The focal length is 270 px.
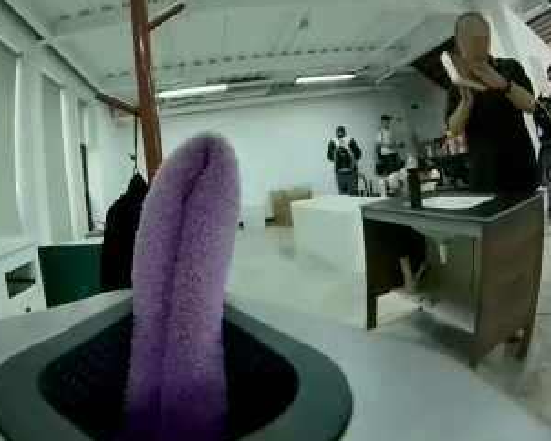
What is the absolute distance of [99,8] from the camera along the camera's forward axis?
1739 millimetres

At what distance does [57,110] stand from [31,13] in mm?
1365

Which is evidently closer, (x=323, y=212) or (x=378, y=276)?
(x=378, y=276)

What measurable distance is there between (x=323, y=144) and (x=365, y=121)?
3.158ft

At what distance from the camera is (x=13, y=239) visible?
45.56 inches

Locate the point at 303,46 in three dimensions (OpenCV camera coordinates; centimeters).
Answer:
(57.2, -255.7, 377.9)

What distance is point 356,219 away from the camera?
254.6 centimetres

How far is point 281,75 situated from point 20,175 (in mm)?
4070

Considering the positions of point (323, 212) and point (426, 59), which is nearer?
point (323, 212)

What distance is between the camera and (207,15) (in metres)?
2.411

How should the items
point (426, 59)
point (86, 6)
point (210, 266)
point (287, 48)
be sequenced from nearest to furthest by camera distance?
1. point (210, 266)
2. point (86, 6)
3. point (287, 48)
4. point (426, 59)

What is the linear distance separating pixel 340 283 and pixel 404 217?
1312mm

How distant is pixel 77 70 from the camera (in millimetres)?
2429

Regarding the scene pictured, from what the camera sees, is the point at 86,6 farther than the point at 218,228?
Yes

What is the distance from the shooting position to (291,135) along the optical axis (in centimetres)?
481.0

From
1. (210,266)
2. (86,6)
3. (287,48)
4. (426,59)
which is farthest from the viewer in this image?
(426,59)

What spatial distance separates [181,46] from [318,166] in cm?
309.9

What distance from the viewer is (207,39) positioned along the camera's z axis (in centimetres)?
293.5

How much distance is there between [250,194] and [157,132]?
14.836ft

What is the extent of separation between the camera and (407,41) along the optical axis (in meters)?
4.053

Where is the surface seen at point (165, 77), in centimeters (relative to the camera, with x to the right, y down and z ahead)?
(-155.9, -213.3, 351.4)

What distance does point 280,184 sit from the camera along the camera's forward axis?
4986 millimetres

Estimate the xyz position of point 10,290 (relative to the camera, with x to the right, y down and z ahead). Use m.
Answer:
(-1.343, 0.471, 1.044)
